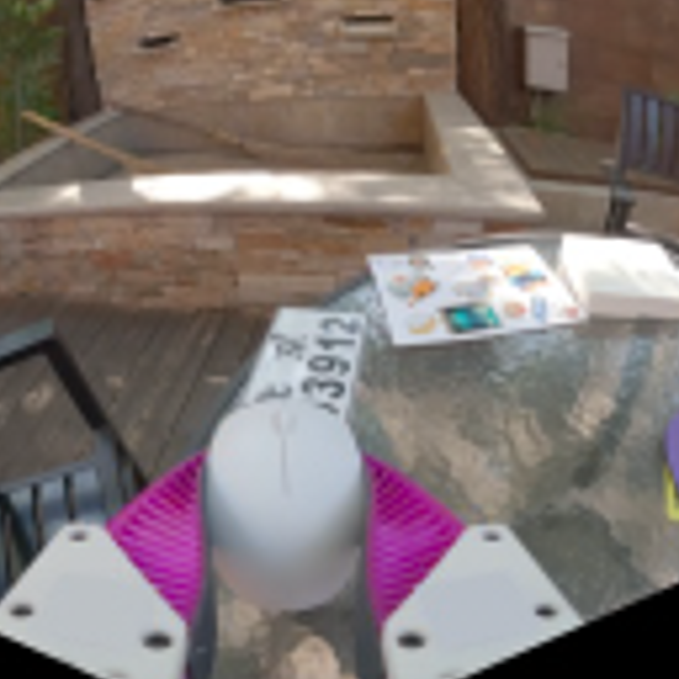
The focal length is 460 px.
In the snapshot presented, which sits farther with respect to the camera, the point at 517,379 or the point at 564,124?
the point at 564,124

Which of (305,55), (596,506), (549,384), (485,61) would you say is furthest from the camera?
(305,55)

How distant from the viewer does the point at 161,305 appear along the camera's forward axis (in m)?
1.690

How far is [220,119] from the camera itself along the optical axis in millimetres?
2895

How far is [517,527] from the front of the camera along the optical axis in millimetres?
275

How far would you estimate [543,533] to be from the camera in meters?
0.268

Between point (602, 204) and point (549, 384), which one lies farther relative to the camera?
point (602, 204)

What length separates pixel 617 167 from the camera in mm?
1127

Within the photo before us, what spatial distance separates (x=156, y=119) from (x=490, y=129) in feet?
7.687

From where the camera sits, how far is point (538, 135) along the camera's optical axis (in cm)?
257.8

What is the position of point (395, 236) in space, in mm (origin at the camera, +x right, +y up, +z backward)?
(170, 303, -1352)

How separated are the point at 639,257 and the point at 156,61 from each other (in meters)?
3.330

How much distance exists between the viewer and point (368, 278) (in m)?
0.502

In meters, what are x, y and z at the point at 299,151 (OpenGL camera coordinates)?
(-0.251, 1.275, -2.968)

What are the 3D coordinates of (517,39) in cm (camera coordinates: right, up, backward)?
(131.5, 200.5, -254.7)

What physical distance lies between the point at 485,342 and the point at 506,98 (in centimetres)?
311.4

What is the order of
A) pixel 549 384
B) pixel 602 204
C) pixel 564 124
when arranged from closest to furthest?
pixel 549 384 → pixel 602 204 → pixel 564 124

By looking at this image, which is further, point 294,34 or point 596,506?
point 294,34

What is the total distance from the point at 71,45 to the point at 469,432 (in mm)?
3683

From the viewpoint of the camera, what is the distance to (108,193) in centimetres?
149.2

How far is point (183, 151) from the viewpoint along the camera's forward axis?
10.022 ft

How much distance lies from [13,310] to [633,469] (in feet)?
7.388

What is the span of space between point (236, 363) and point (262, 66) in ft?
7.282
